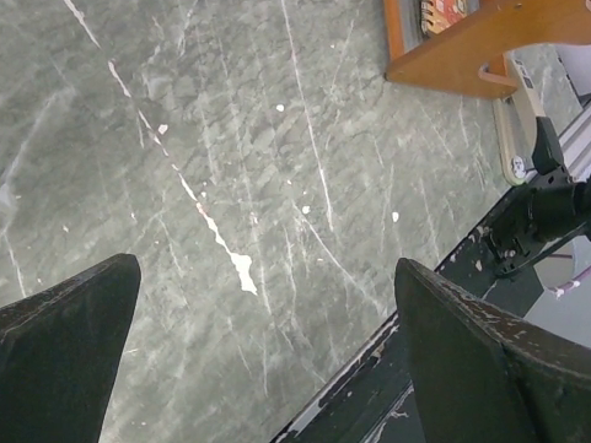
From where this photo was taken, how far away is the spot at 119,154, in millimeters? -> About 353 mm from the camera.
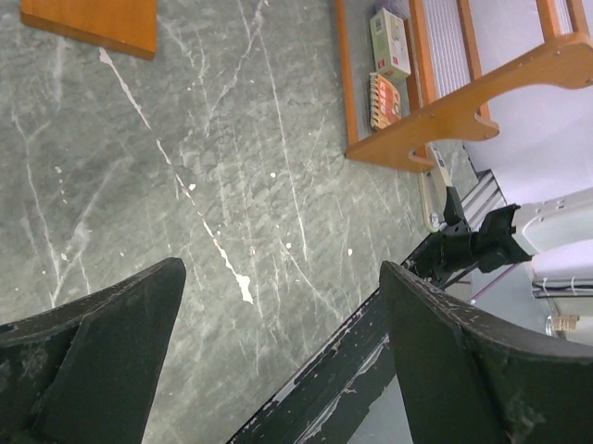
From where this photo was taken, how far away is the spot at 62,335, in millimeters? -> About 75 mm from the camera.
